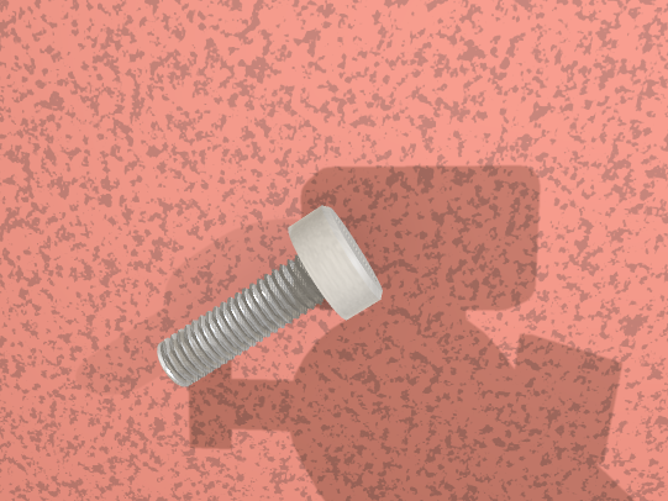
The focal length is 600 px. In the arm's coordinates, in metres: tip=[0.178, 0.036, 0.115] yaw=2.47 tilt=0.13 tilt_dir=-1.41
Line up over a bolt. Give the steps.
Bolt: at (277, 299)
Spot straight below the gripper: (323, 293)
Offset right in the picture: about -0.015 m
Offset up in the picture: about -0.002 m
Picture right, in the arm's axes = (cos(yaw), sin(yaw)) = (cos(2.47), sin(2.47)) = (-0.783, 0.622)
Picture up, in the arm's axes = (-sin(yaw), cos(yaw)) = (-0.622, -0.783)
Move = offset right * picture right + offset up * picture up = -0.015 * (-0.783, 0.622) + (-0.002) * (-0.622, -0.783) = (0.013, -0.008) m
Goal = tip + move = (0.178, 0.036) + (0.013, -0.008) = (0.191, 0.028) m
Distance to move = sqrt(0.013^2 + (-0.008)^2) = 0.015 m
Lined up to begin with (within 0.02 m)? 0.015 < 0.02, so yes
